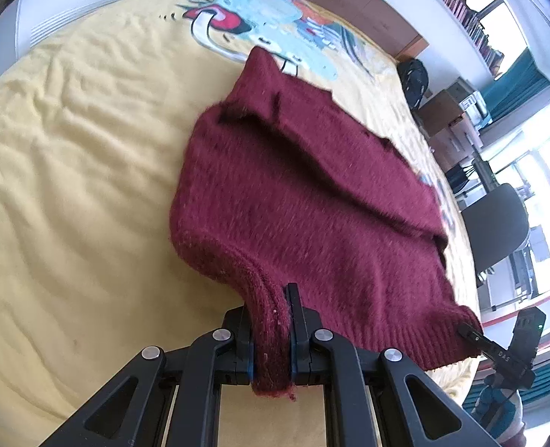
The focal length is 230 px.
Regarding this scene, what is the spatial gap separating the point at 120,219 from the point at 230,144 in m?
0.12

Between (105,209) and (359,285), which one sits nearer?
(105,209)

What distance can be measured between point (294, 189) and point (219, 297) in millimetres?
131

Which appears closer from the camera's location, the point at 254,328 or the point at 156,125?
the point at 254,328

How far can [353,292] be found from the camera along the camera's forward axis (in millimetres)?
223

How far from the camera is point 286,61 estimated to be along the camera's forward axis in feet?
1.40

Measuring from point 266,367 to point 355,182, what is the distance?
0.25 meters

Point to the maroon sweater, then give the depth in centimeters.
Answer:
(306, 201), 23.9 centimeters

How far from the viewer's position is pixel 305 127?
262mm

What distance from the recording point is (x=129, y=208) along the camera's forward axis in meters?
0.15

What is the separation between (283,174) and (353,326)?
17.3 cm

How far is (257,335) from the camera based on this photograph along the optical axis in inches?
3.09

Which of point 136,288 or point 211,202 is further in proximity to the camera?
point 211,202

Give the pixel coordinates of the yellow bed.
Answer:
[61,201]

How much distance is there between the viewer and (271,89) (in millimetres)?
263

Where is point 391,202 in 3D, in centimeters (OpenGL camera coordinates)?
(17.3, 3.2, -30.9)

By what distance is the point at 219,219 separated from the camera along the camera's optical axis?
0.595 ft

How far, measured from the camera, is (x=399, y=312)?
0.828 ft

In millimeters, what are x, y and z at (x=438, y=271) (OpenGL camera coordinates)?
(305, -86, -344)
